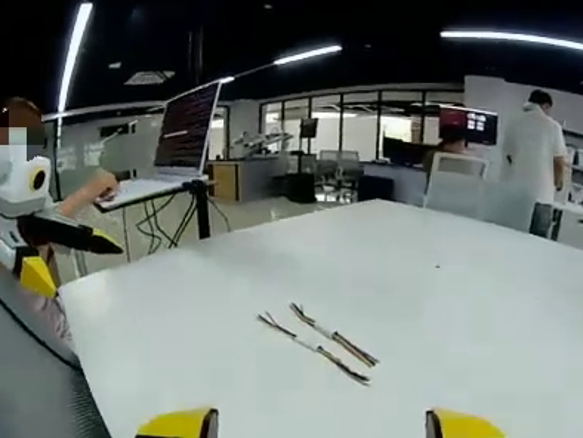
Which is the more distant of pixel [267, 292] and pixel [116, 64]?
pixel [116, 64]
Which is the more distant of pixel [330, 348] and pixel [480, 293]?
pixel [480, 293]
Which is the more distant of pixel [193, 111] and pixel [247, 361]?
pixel [193, 111]
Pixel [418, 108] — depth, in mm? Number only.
5351
